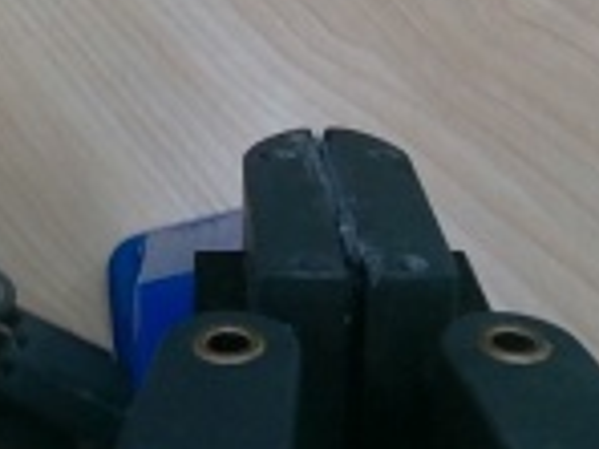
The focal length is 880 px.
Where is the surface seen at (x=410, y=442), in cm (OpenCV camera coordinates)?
(1.0, 2.0, 8.2)

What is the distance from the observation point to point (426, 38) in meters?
0.276

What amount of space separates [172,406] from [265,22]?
0.760ft

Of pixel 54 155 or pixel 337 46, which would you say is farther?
pixel 337 46

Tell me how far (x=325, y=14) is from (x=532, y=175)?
3.41 inches

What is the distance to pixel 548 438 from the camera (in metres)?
0.063

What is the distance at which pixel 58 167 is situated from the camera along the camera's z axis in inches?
9.88

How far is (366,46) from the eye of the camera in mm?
276

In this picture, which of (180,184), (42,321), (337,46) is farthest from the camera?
(337,46)

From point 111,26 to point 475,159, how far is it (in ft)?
0.411

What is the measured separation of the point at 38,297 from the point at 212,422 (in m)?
0.176

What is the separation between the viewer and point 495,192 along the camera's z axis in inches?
9.57

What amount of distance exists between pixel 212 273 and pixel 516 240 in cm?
16.0

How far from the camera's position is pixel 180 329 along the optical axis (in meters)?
0.073

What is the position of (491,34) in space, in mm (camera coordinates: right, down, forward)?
(60, -60, 277)

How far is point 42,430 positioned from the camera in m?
0.167

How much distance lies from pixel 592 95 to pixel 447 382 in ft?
0.688

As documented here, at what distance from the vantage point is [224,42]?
27.8 centimetres

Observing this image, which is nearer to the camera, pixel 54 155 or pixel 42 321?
pixel 42 321

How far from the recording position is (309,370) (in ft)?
0.263

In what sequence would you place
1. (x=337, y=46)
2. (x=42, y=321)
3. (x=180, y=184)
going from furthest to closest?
(x=337, y=46)
(x=180, y=184)
(x=42, y=321)

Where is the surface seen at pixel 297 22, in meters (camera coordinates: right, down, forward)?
(-0.001, -0.066, 0.282)
